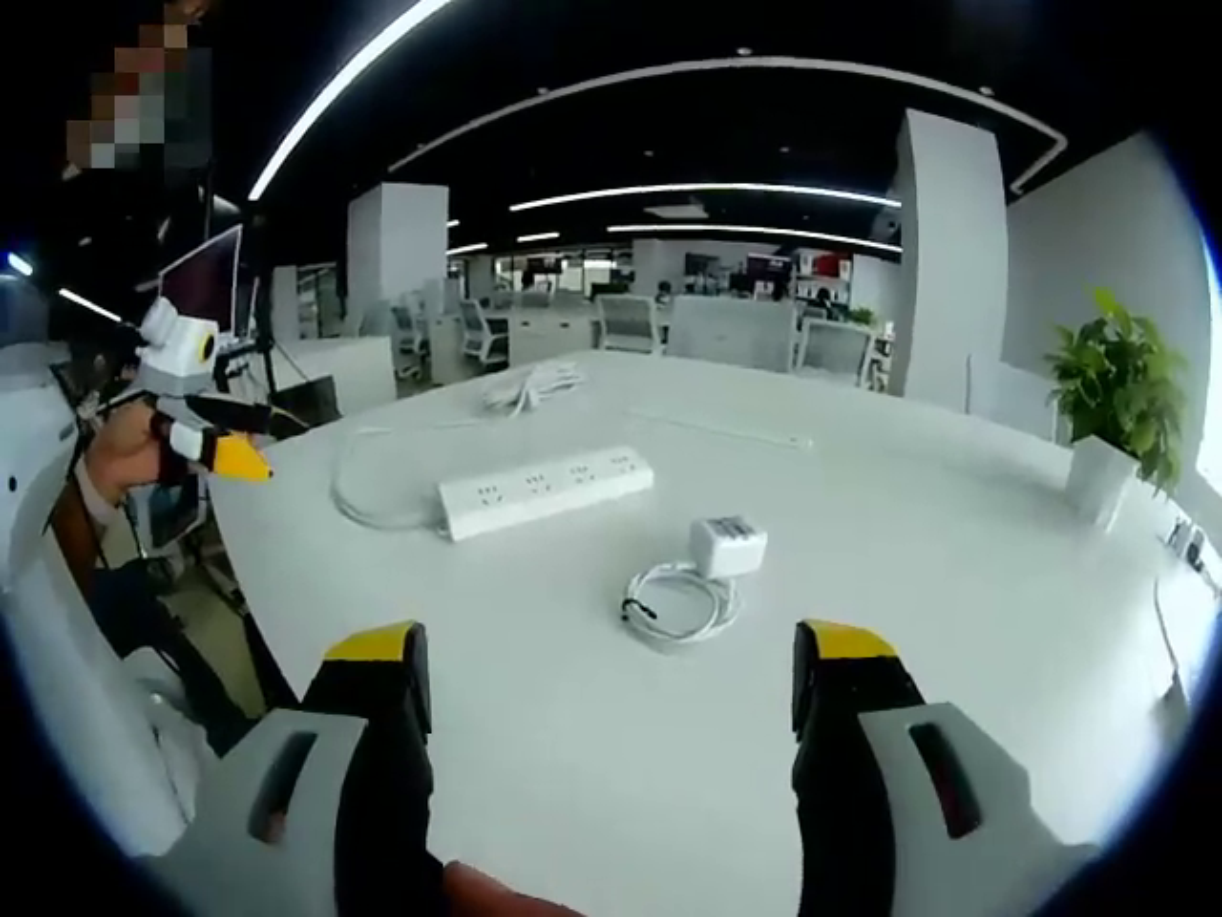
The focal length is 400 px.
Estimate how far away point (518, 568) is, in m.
0.292
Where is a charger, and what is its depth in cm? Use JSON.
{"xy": [728, 545], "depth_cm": 26.2}
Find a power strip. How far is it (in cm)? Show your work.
Position in the image: (545, 491)
Opposite edges: (542, 464), (552, 515)
Apparent span = √((552 − 542)² + (515 − 464)²) = 52 px
Actual span ≈ 5.0 cm
Depth = focal length × actual span / apparent span = 400 × 5.0 / 52 = 38.5 cm
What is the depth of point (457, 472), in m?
0.442
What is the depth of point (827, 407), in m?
0.721
